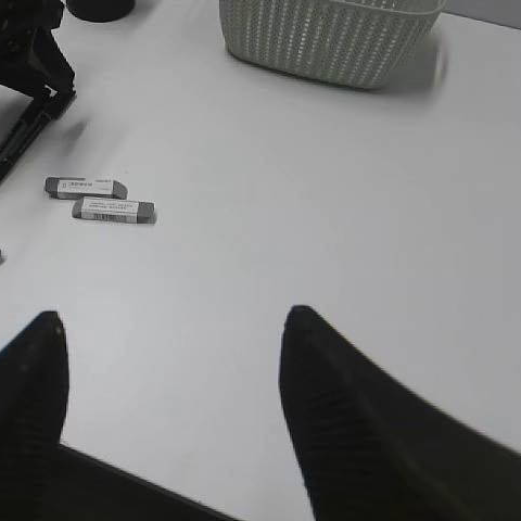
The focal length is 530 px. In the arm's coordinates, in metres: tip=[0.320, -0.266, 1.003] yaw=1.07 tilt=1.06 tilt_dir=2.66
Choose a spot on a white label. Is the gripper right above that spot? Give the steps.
White label: pixel (112, 211)
Going straight down, the gripper lands at: (184, 519)
Offset right in the image ≈ -0.050 m
Offset up in the image ≈ 0.206 m
Image right, in the arm's axes = (cos(yaw), sin(yaw)) = (cos(1.07), sin(1.07)) = (0.480, 0.877)
Image up, in the arm's axes = (-sin(yaw), cos(yaw)) = (-0.877, 0.480)
Move = offset right × image right + offset up × image up = -0.050 × (0.480, 0.877) + 0.206 × (-0.877, 0.480) = (-0.205, 0.055) m
New position = tip + move = (0.320, -0.266) + (-0.205, 0.055) = (0.115, -0.211) m
Distance to move = √((-0.205)² + 0.055²) = 0.212 m
Lined up (within 0.02 m)? 0.212 ≥ 0.02, so no
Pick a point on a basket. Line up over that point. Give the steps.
Basket: pixel (346, 42)
Going straight down, the gripper lands at: (184, 519)
Offset right in the image ≈ 0.153 m
Offset up in the image ≈ 0.366 m
Image right, in the arm's axes = (cos(yaw), sin(yaw)) = (cos(1.07), sin(1.07)) = (0.480, 0.877)
Image up, in the arm's axes = (-sin(yaw), cos(yaw)) = (-0.877, 0.480)
Move = offset right × image right + offset up × image up = 0.153 × (0.480, 0.877) + 0.366 × (-0.877, 0.480) = (-0.248, 0.310) m
New position = tip + move = (0.320, -0.266) + (-0.248, 0.310) = (0.072, 0.044) m
Distance to move = √((-0.248)² + 0.310²) = 0.397 m
Lined up before moving (within 0.02 m)? 0.397 ≥ 0.02, so no
